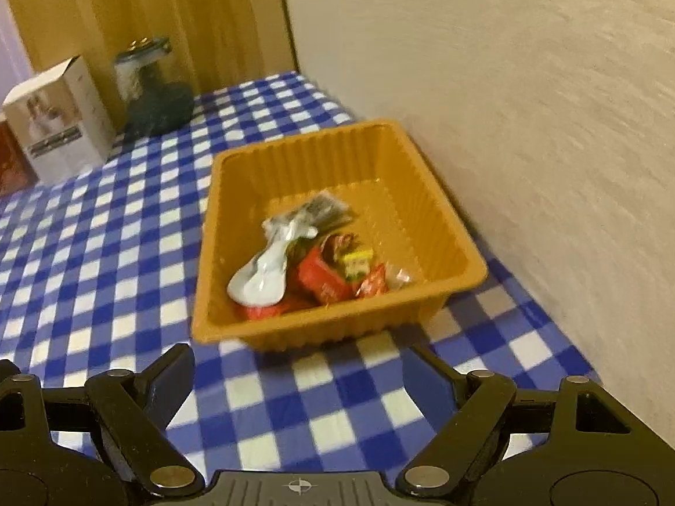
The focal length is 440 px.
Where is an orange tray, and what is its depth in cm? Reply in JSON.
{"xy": [369, 164], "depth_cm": 49.8}
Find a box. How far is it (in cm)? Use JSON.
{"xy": [56, 114], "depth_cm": 62.0}
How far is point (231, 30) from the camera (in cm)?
76.8
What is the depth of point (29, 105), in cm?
59.5
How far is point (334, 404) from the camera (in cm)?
30.6
